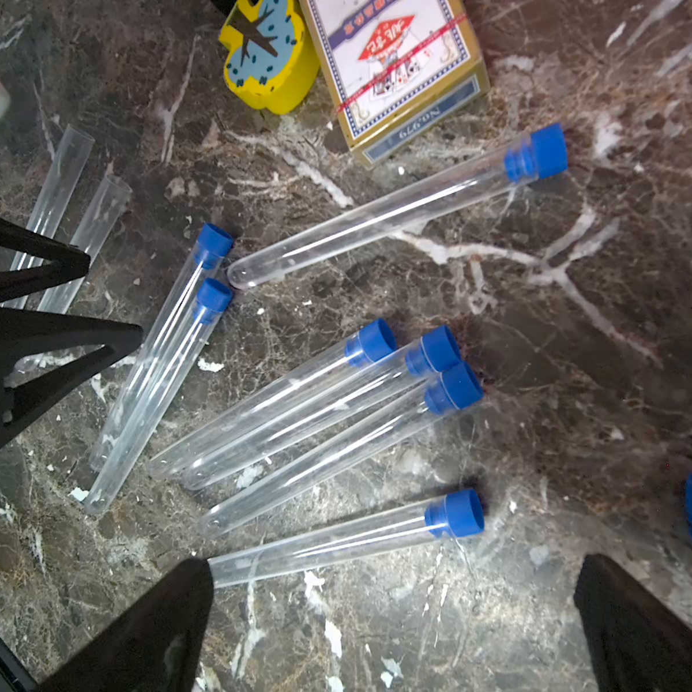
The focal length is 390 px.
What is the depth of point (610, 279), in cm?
13.9
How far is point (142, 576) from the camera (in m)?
0.23
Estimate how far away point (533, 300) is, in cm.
14.9
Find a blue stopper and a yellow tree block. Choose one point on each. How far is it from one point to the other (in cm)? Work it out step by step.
Blue stopper: pixel (452, 517), depth ≈ 14.4 cm
Yellow tree block: pixel (272, 66), depth ≈ 18.5 cm
Gap in the image plane ≈ 20.2 cm
Depth gap = 18.5 - 14.4 = 4.1 cm
Total distance = √(gap in the image plane² + depth gap²) = √(20.2² + 4.1²) = 20.6 cm
